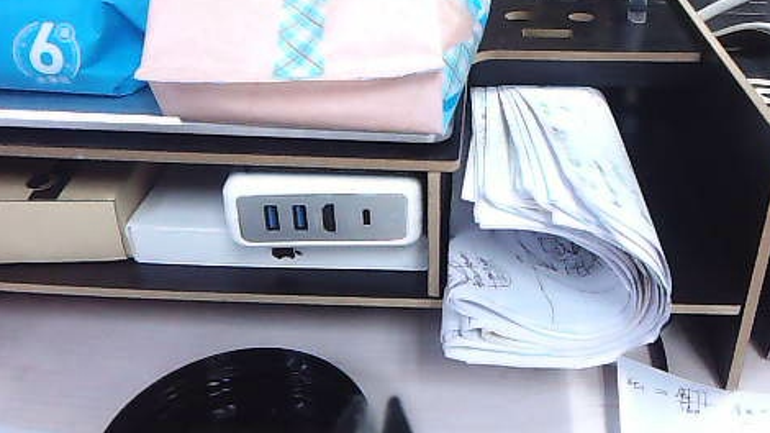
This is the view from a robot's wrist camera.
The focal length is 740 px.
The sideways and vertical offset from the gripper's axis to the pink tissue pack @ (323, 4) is 4 centimetres to the left and 2 centimetres down.
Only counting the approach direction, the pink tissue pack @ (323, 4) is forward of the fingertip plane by 18 centimetres.
